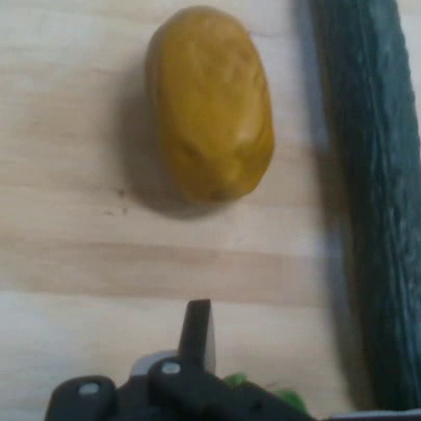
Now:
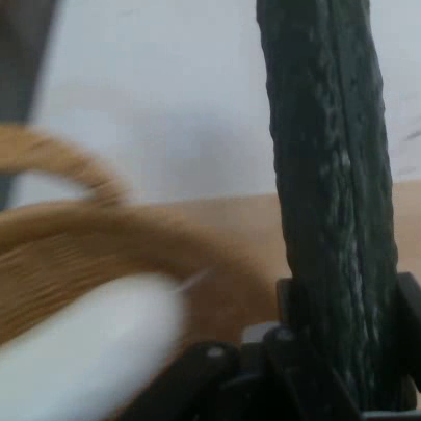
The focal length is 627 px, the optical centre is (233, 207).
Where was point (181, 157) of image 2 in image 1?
out of view
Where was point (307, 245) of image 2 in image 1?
moved
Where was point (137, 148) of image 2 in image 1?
out of view
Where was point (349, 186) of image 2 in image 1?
moved
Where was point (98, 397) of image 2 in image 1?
out of view
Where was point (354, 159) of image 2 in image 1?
moved
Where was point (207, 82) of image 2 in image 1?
out of view
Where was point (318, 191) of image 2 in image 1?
moved
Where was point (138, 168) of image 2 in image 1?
out of view
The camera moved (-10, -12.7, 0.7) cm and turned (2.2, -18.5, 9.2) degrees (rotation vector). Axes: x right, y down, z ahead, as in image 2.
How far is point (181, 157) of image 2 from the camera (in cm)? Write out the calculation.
In image 1: out of view, so can't triangulate
Depth ≈ 39.8 cm
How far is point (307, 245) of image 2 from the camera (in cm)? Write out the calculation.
In image 1: it moved, so can't triangulate
Depth ≈ 15.8 cm
